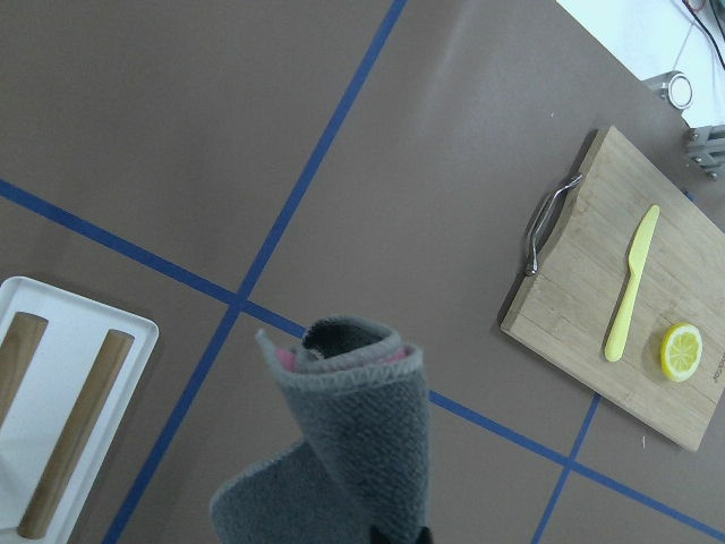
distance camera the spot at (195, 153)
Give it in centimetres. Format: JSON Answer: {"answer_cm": 39.4}
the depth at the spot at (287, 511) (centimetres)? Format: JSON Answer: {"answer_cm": 17.3}
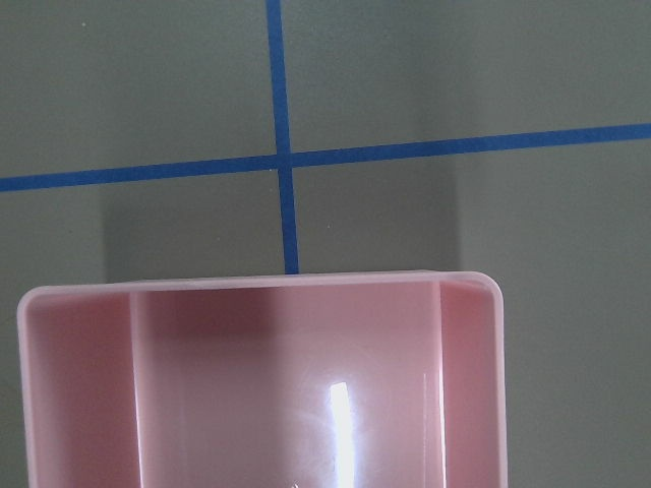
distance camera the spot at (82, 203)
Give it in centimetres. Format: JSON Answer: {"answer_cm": 34.5}
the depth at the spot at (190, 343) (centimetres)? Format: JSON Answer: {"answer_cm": 34.4}
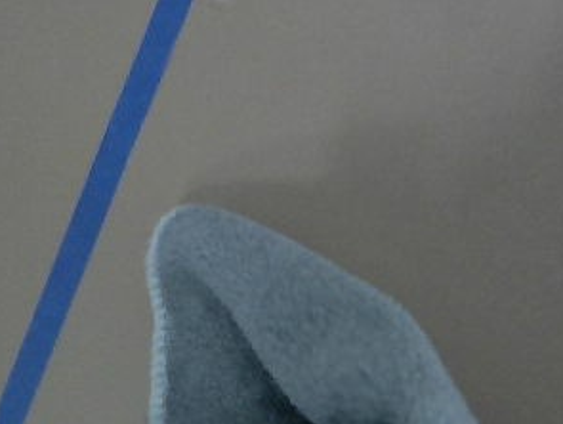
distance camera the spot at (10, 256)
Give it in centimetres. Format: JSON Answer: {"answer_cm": 25.1}
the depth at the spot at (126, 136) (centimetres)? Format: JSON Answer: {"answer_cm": 23.4}
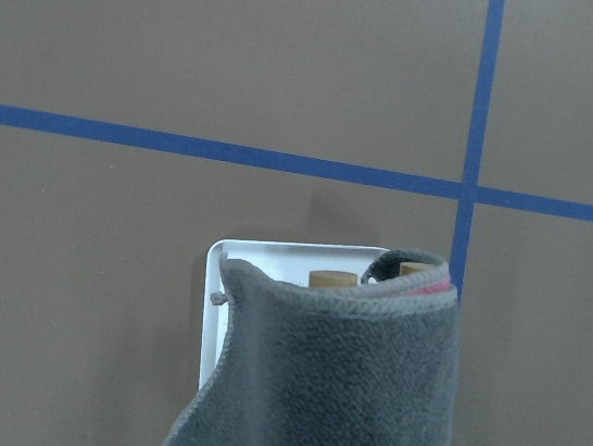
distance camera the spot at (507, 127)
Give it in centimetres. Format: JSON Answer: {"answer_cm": 30.1}
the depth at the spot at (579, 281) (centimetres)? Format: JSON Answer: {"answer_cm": 31.4}
